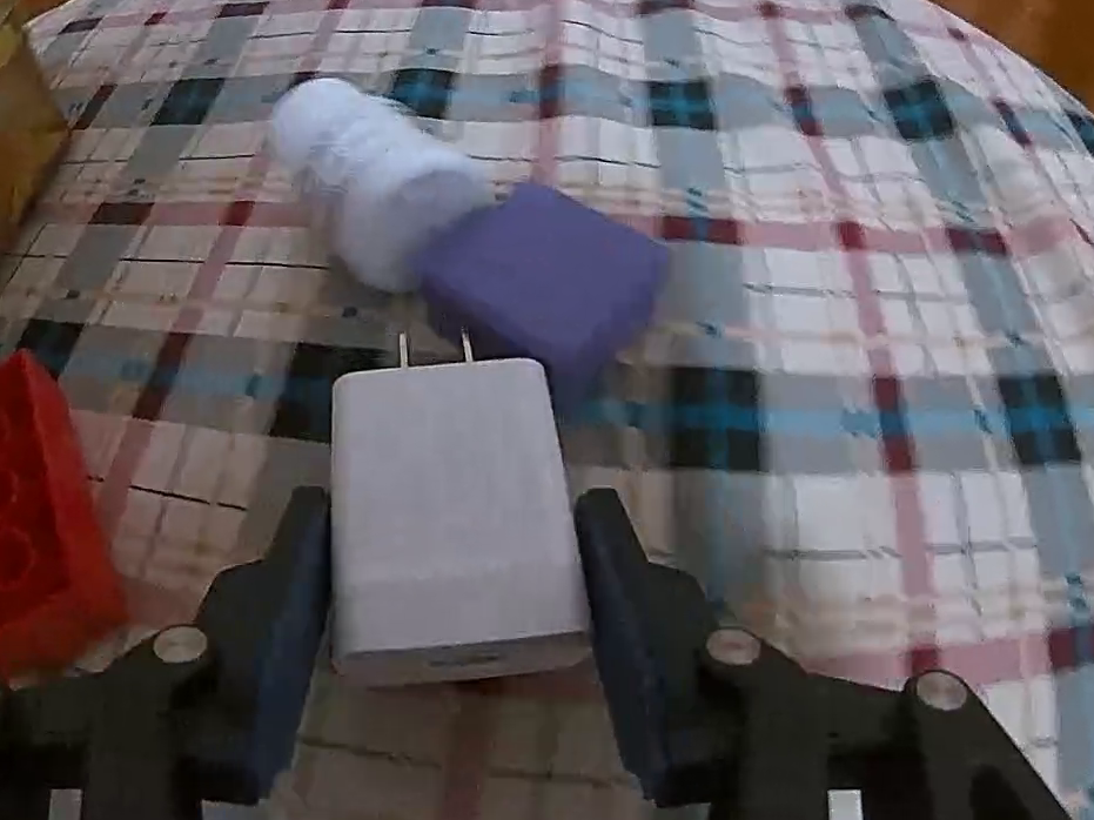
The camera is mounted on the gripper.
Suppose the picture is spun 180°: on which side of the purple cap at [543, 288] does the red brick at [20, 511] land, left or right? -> right
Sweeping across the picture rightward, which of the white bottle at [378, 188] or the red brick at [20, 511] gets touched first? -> the red brick
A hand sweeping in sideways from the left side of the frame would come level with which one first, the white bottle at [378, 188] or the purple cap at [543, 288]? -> the white bottle
